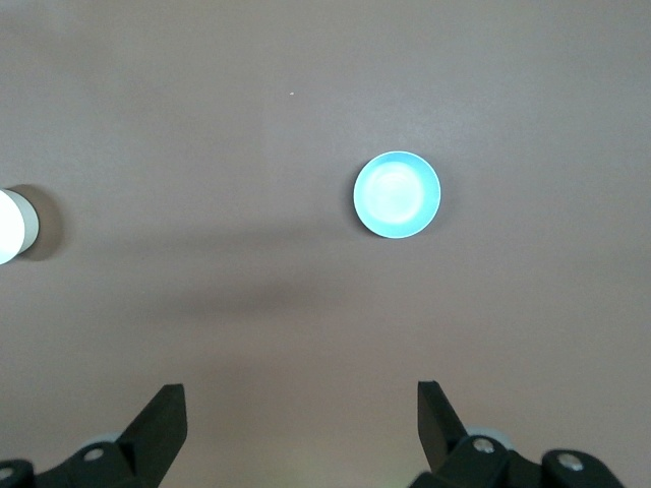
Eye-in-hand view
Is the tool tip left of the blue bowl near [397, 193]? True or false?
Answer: True
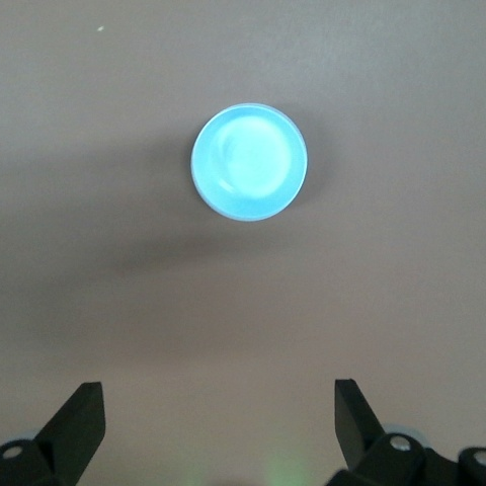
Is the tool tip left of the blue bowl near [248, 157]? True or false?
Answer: True
